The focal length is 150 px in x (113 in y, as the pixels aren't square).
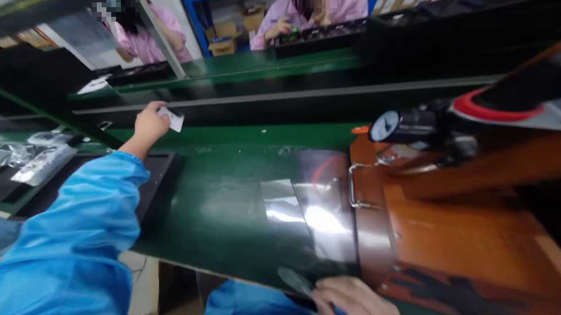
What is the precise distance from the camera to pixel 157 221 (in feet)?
0.950

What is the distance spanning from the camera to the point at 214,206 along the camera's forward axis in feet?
1.094

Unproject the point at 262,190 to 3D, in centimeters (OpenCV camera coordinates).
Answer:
(-4.4, 10.4, 36.9)

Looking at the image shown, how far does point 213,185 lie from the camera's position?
0.362 metres

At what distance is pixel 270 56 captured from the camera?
0.955 meters

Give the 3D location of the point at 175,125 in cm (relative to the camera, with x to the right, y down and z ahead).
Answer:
(-27.3, -11.6, 35.0)

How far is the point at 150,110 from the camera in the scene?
0.276 meters

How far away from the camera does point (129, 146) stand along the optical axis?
8.78 inches

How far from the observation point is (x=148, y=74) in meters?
0.747

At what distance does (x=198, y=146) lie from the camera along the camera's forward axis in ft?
1.501

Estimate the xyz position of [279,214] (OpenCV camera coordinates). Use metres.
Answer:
(-0.005, 0.159, 0.336)

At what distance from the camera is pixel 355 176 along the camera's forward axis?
1.235 feet
